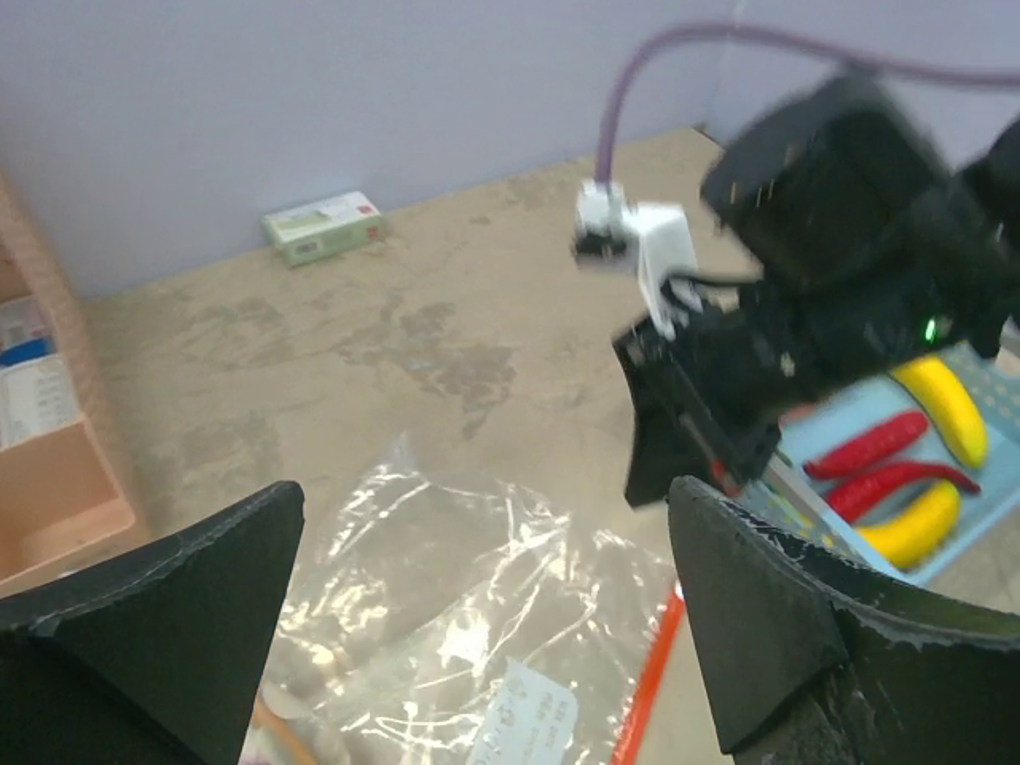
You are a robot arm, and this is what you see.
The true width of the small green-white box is 5.8 cm.
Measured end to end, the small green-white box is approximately 11.5 cm.
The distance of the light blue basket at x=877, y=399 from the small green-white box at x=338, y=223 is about 56.4 cm.
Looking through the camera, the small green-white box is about 65.4 cm away.
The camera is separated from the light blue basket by 57.7 cm.
